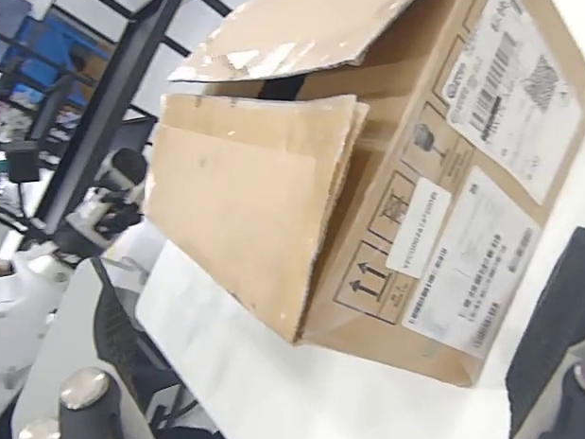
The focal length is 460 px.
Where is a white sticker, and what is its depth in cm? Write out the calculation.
Position in the image: (466, 288)
Opposite edges: (441, 341), (509, 197)
Apparent span = sqrt((509 - 441)**2 + (341 - 197)**2) = 159 px
True span ~ 9.9 cm
Distance = focal length * true span / apparent span = 460 * 9.9 / 159 = 28.6 cm
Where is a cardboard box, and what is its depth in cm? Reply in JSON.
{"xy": [374, 212], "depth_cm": 22.5}
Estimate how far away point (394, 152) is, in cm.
22.1
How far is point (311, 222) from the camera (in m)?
0.222
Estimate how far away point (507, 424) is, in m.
0.291
